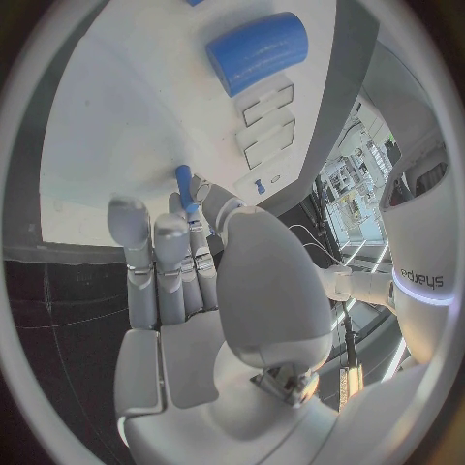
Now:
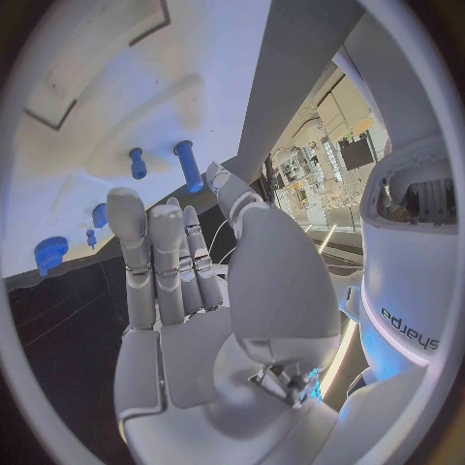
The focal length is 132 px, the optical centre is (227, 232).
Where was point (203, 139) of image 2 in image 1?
[284, 172]
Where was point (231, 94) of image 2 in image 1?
[299, 150]
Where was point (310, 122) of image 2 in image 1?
[353, 129]
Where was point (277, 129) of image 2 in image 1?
[323, 157]
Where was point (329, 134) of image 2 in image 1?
[373, 137]
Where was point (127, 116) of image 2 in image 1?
[261, 165]
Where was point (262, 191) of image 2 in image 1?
[314, 207]
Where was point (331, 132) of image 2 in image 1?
[375, 135]
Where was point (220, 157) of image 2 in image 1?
[288, 181]
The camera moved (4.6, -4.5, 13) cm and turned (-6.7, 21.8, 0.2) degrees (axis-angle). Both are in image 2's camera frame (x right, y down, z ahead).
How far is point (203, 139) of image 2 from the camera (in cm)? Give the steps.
In image 1: (284, 172)
Lens distortion: too large to triangulate
Depth by eye ≈ 14.0 cm
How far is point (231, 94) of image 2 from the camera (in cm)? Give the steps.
In image 1: (299, 150)
Lens distortion: too large to triangulate
Depth by eye ≈ 9.7 cm
